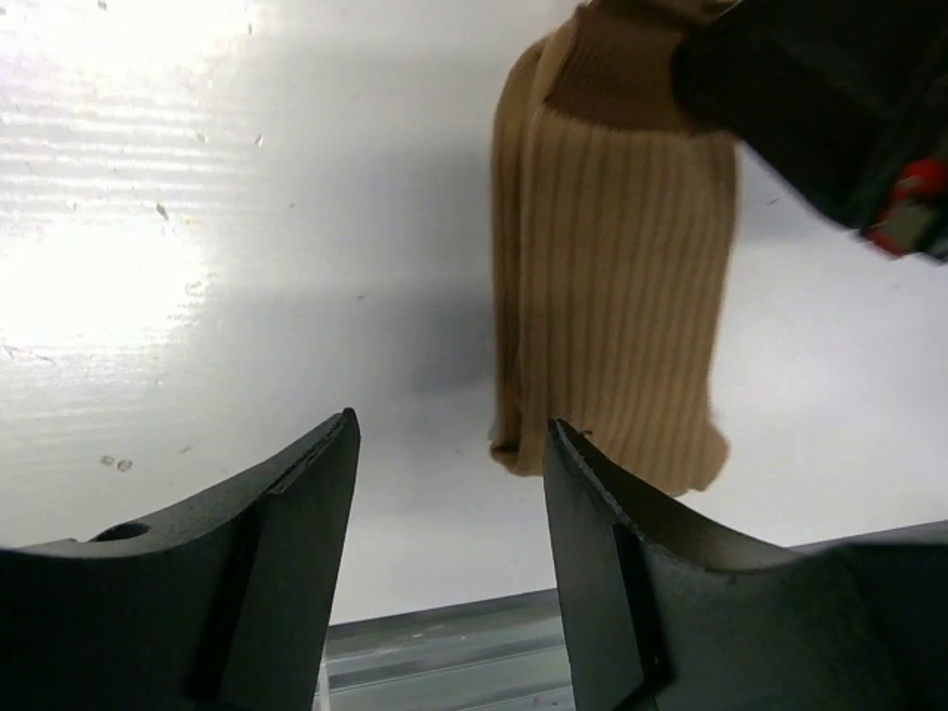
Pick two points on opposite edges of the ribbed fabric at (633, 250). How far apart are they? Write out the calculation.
Actual size ≈ 8.2 cm
Edge pixels: (493, 246), (727, 254)
Size in pixels = √((727 - 493)² + (254 - 246)²) = 234 px
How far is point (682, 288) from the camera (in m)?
0.199
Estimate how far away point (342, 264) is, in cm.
18.3
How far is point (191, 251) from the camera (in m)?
0.170
